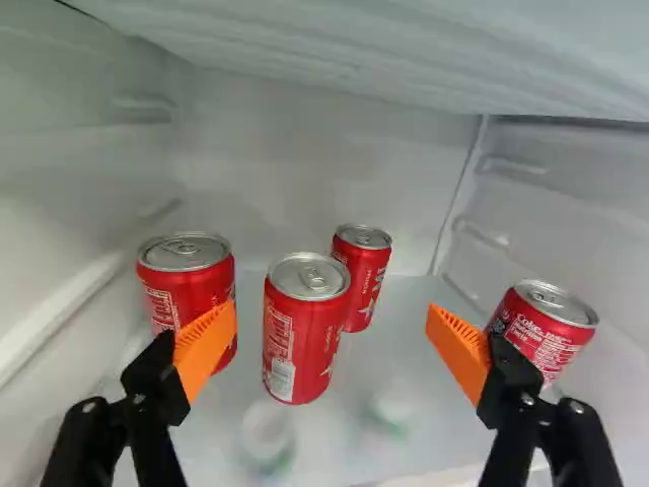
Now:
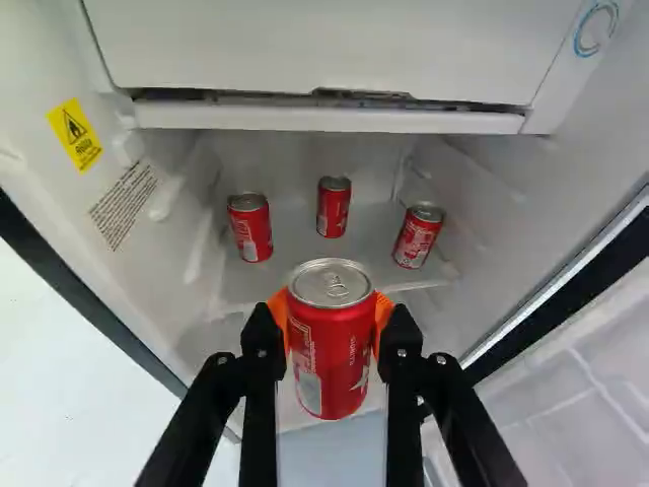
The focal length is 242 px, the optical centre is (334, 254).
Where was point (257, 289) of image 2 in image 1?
hidden
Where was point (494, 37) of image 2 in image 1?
out of view
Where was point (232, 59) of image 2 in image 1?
out of view
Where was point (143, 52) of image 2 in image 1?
out of view
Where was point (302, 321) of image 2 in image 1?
moved
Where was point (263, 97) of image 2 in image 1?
out of view
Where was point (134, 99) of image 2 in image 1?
out of view
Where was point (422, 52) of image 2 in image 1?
out of view
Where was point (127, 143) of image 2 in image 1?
out of view
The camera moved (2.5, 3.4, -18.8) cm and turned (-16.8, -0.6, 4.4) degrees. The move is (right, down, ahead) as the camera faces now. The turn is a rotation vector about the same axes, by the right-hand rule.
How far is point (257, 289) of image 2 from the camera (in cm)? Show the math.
Match in image 1: hidden, so can't triangulate
Depth ≈ 36.6 cm
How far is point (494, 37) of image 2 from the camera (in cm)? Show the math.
Match in image 1: out of view, so can't triangulate
Depth ≈ 17.3 cm
